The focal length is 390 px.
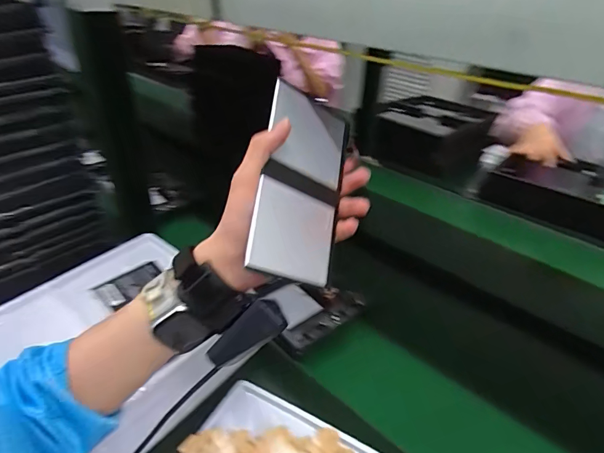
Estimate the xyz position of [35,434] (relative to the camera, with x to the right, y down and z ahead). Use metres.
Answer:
(-0.208, 0.162, 0.302)

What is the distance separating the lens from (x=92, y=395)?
31.7 cm

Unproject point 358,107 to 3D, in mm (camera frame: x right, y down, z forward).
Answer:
(175, -373, 1207)

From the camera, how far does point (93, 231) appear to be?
707 millimetres

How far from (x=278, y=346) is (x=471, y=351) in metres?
0.365

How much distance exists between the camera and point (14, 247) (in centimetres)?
62.0

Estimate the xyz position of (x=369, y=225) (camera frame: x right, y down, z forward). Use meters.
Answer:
(0.159, -0.002, 0.908)

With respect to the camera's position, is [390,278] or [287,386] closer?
[287,386]

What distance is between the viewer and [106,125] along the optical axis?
1.157 metres

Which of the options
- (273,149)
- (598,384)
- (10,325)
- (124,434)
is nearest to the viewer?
(273,149)

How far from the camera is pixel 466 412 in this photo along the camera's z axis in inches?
22.37

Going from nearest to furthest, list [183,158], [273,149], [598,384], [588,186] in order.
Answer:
1. [273,149]
2. [598,384]
3. [588,186]
4. [183,158]

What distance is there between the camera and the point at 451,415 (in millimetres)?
571

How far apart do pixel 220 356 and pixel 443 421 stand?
1.353 feet

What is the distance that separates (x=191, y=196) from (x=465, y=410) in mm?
664

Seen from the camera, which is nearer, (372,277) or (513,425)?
(513,425)

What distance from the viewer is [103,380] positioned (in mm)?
317

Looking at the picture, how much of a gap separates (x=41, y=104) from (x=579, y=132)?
4.160 ft

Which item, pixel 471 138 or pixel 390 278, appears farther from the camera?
pixel 471 138

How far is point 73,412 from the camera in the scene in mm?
311

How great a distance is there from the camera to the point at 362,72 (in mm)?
1047

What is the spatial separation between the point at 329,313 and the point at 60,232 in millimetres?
479

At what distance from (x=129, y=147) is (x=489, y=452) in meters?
1.224
